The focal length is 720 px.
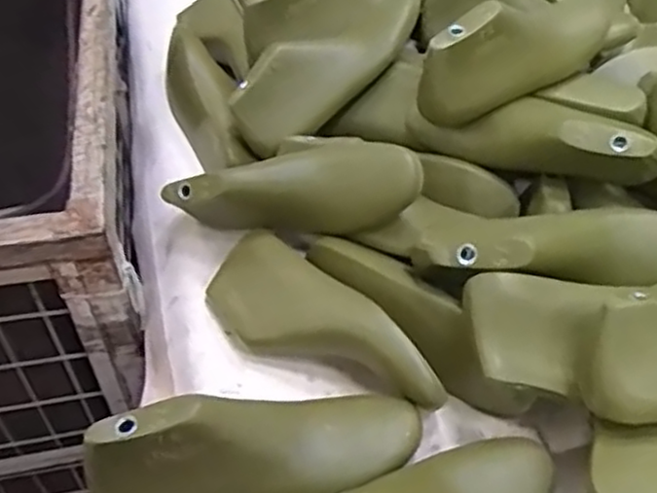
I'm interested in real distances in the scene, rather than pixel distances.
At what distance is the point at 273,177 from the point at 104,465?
27.4cm

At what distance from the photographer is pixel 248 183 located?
2.116ft

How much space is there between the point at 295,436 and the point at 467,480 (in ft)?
0.422

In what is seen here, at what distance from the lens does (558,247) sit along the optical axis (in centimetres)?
57.1

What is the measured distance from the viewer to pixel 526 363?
0.526 m

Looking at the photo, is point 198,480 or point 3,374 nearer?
point 198,480

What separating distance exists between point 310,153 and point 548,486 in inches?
13.55

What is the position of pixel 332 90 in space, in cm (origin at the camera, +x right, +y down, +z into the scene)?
(0.4, -16.4, 75.0)

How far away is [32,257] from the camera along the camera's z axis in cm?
60.6

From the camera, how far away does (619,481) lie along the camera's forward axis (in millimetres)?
460

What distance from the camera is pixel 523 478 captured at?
0.529 m

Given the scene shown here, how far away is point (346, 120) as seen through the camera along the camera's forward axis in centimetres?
78.1

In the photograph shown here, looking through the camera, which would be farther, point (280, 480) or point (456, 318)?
point (456, 318)

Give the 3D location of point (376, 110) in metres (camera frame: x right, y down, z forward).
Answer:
(0.053, -0.150, 0.784)

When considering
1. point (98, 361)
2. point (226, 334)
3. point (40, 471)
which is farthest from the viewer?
point (40, 471)

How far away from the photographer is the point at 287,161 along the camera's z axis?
656 millimetres

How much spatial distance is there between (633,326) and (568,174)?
239 mm

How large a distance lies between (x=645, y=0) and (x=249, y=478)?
2.865 feet

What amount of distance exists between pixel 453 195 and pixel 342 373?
0.688 ft

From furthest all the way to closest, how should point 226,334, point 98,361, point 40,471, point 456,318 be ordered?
1. point 40,471
2. point 98,361
3. point 226,334
4. point 456,318

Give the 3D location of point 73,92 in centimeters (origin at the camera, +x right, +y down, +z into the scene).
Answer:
(-24.9, -15.0, 70.8)

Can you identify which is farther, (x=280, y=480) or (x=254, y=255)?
(x=254, y=255)

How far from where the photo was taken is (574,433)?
57.5cm
